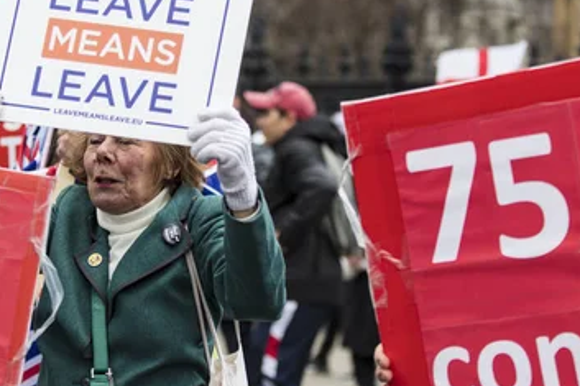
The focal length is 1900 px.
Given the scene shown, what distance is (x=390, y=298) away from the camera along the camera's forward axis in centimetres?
418

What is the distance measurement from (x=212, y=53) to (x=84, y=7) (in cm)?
31

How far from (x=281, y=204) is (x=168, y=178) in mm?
4936

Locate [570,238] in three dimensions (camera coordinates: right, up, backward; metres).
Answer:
(0.59, -0.10, -4.06)

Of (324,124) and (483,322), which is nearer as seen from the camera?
(483,322)

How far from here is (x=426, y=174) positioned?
13.6 ft

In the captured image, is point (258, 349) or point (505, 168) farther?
point (258, 349)

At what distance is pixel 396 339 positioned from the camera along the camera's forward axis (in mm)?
4173

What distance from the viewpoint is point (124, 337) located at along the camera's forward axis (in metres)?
4.21

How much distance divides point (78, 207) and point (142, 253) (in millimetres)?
267

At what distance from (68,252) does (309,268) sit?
5.02 m

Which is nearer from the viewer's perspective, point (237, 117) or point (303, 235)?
point (237, 117)

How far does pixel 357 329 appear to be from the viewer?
38.1ft

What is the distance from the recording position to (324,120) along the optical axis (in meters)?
9.58

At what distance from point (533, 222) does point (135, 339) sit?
0.91 m

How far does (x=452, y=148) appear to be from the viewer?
4.15 meters

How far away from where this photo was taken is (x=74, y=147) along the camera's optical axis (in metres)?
4.58

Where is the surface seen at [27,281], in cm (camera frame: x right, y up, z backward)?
(-56, -19, -403)

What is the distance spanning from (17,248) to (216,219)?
50 cm

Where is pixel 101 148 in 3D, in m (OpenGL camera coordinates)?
(-0.43, 0.10, -4.33)

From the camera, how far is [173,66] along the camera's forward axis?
408 cm
